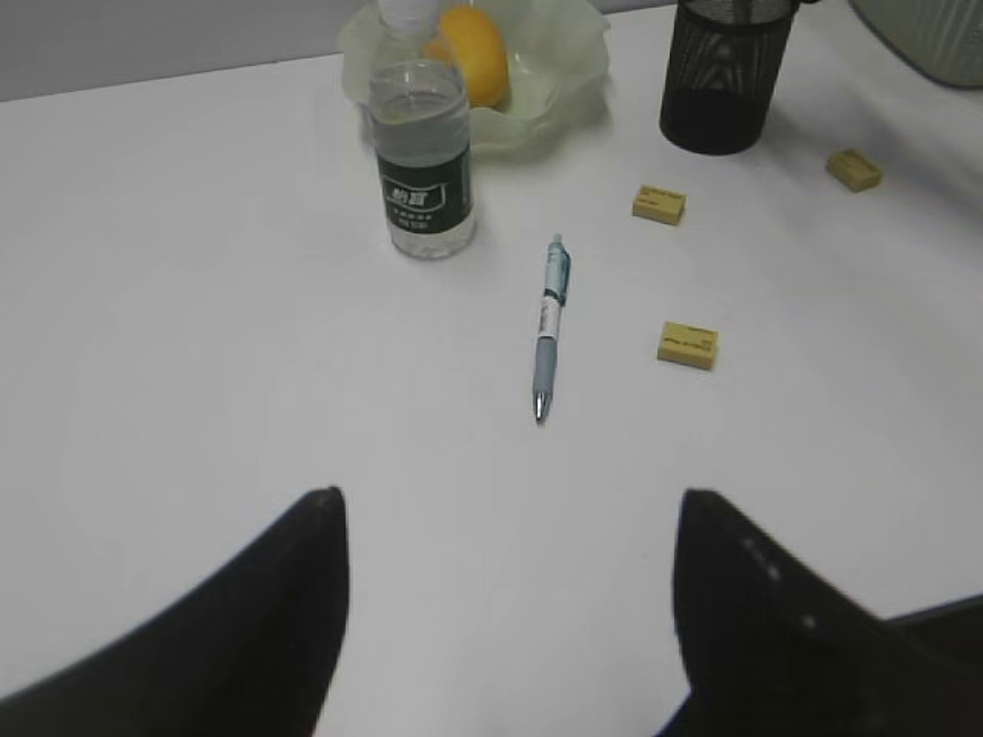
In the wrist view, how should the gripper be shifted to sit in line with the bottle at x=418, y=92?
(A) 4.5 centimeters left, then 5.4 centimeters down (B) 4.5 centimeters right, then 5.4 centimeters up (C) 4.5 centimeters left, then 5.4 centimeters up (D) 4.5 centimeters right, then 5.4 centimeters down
(C)
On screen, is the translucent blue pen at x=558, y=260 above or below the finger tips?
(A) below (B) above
(B)
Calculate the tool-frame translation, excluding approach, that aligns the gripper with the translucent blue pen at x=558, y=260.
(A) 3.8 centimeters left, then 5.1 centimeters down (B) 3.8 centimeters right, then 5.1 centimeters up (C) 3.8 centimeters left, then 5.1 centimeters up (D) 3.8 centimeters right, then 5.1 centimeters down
(D)
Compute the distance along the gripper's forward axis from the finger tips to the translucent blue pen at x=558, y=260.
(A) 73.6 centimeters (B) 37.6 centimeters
(B)
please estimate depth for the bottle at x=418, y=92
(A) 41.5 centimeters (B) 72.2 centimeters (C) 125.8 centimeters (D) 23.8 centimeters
(A)
